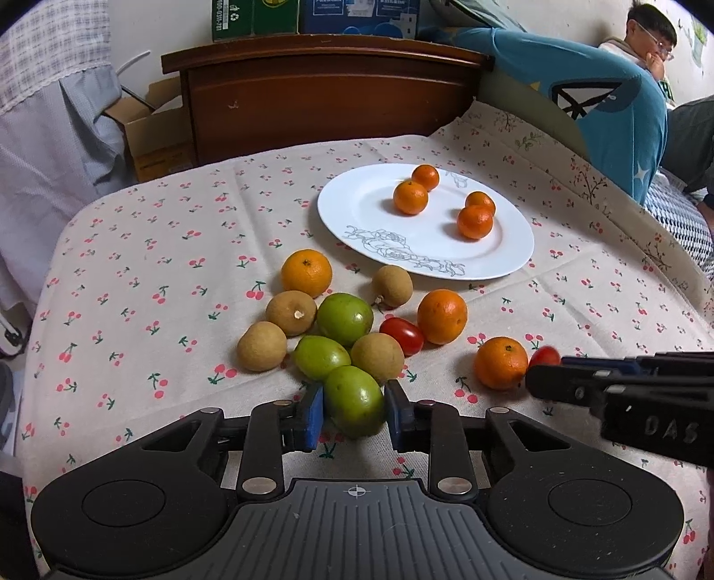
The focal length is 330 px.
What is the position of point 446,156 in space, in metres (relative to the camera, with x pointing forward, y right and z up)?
(0.442, 0.129, 0.222)

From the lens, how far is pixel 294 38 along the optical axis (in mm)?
319

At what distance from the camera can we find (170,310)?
0.21m

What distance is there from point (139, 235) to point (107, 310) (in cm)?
10.0

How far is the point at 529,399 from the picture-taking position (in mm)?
175

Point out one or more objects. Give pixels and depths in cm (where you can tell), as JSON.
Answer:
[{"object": "seated person", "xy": [651, 35]}, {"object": "dark wooden headboard", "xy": [321, 89], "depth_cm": 39.7}, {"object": "white plate", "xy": [357, 209], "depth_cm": 29.9}, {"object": "green fruit", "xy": [354, 408], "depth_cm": 13.5}]

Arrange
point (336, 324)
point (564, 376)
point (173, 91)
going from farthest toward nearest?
point (173, 91) → point (336, 324) → point (564, 376)

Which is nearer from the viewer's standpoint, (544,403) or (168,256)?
(544,403)

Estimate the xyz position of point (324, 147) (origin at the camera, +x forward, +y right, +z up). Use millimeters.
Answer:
(416, -46, 218)

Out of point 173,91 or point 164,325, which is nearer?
point 164,325

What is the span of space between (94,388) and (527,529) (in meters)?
0.23

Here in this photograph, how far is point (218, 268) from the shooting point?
0.24 meters

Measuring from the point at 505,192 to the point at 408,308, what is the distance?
0.27 metres

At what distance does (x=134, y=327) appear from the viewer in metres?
0.20

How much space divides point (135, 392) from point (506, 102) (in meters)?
0.57

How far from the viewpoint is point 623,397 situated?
0.09 m

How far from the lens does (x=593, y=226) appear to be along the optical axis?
316 millimetres

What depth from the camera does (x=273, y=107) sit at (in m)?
0.40
